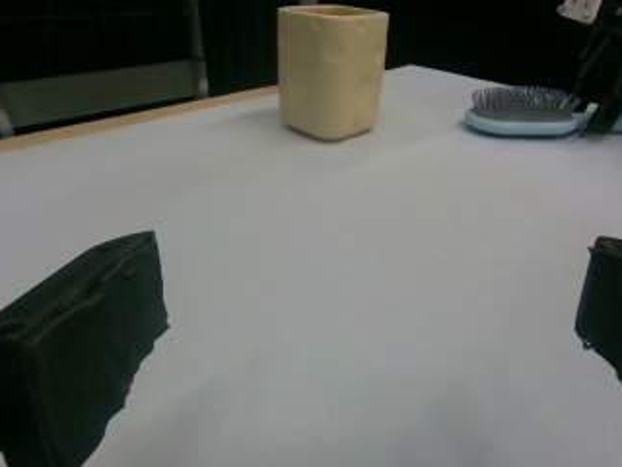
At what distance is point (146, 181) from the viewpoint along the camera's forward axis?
0.336 metres

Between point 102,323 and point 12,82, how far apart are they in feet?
5.988

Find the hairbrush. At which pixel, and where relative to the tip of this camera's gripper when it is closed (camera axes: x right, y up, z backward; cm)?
(525, 109), offset (21.8, 14.1, -33.1)

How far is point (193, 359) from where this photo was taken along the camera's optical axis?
0.189 metres

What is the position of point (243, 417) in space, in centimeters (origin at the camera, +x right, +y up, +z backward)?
(-2.6, -7.1, -16.4)

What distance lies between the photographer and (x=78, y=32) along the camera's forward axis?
5.325 ft

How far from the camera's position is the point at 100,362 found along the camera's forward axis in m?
0.072

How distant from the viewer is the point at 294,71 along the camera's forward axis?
39.5 cm

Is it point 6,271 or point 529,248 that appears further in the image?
point 529,248

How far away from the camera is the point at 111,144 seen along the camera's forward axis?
398mm

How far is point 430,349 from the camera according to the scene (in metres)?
0.194

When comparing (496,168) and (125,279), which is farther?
(496,168)

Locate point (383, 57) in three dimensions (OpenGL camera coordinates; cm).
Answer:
(7.0, 16.8, -40.0)

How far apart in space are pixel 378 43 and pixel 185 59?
5.820ft

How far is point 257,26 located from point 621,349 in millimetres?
2180

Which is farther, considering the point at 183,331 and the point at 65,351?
the point at 183,331

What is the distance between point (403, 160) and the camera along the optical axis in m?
0.380

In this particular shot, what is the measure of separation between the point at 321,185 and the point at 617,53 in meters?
0.347
